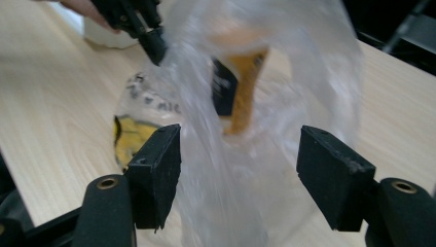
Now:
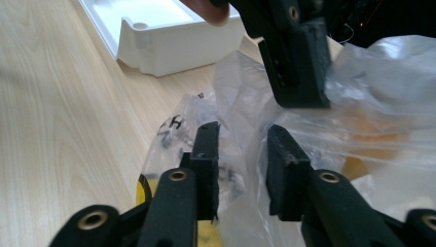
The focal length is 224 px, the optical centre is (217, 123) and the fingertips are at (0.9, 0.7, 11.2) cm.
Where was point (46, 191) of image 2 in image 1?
[49, 135]
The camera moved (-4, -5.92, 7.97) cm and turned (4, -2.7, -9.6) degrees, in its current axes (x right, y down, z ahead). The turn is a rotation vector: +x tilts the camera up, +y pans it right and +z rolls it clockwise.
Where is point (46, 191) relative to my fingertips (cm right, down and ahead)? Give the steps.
Match in image 1: (49, 135)
Lens distortion: small
Without the rotation = (49, 135) rotated by (-4, 2.7, 9.6) degrees = (64, 124)
Parallax in y = 124 - 191 = -67 px
Pixels from centre = 124 - 123 = 1 px
Depth = (focal length * move down - pixels from centre * move ahead) / parallax = (224 * (-5.92) - 1 * 7.97) / (-67) = (-1326.08 - 7.97) / (-67) = -1334.05 / (-67) = 19.9 cm
Right of the camera ~ -15.3 cm
Down from the camera ~ 6.2 cm
Offset = (right, down, depth) - fingertips = (-15.3, 6.2, 19.9) - (0.9, 0.7, 11.2) = (-16.2, 5.5, 8.7) cm
Would the fingertips close on that exact spot? no
